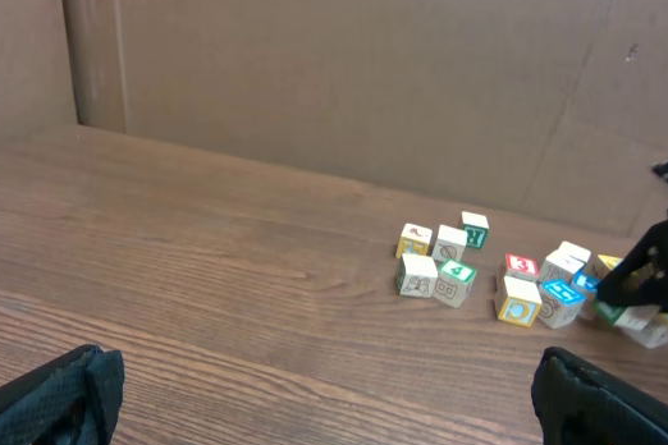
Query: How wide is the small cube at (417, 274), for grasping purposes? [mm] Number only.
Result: 36
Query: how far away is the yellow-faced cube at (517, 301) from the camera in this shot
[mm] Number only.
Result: 372
